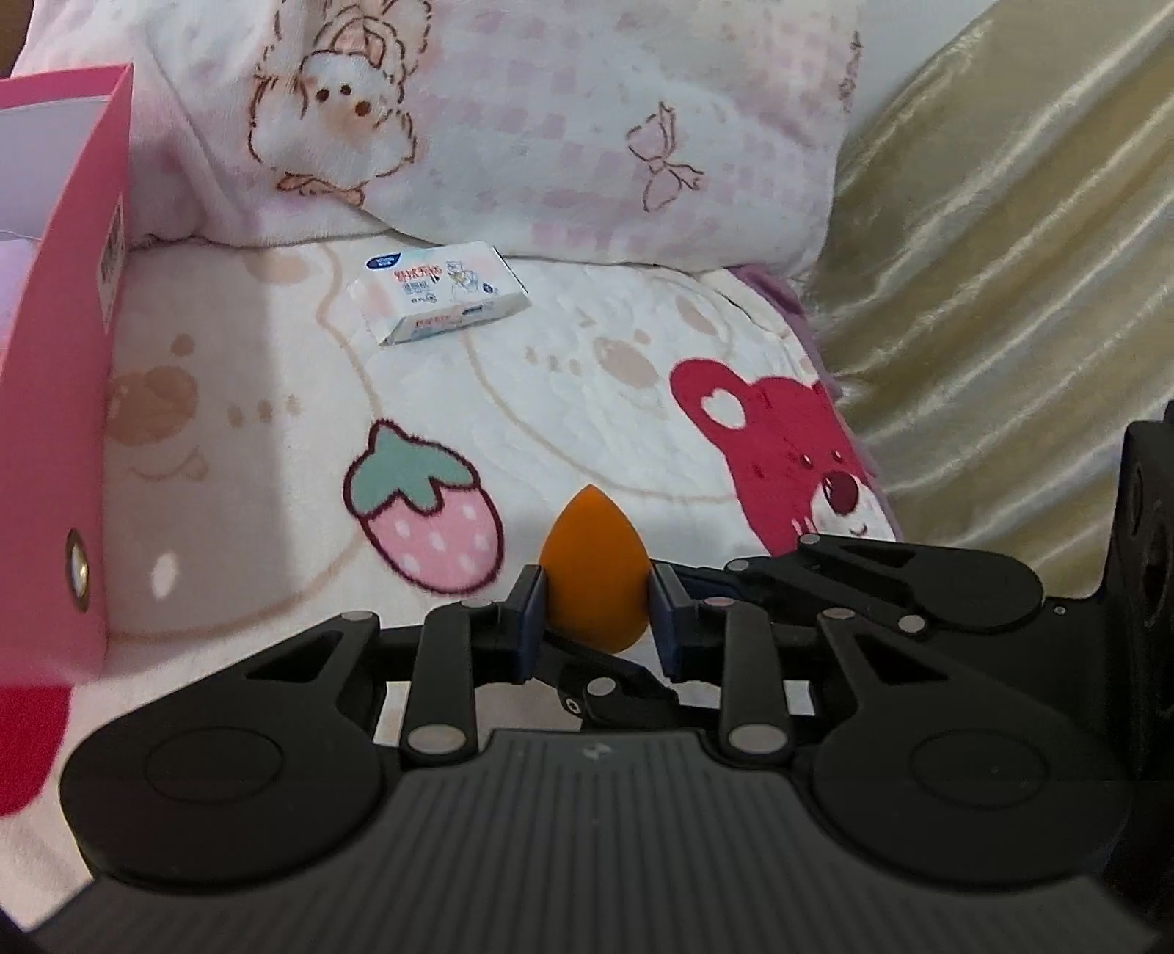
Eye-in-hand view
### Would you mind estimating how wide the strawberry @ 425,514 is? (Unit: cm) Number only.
7.7

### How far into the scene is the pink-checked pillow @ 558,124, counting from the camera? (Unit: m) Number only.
0.281

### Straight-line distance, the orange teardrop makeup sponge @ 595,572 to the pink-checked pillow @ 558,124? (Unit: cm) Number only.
26.1

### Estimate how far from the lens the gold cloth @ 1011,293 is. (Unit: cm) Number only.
55.8

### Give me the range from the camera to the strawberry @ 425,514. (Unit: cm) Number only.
22.6

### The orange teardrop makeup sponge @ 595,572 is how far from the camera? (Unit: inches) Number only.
6.2

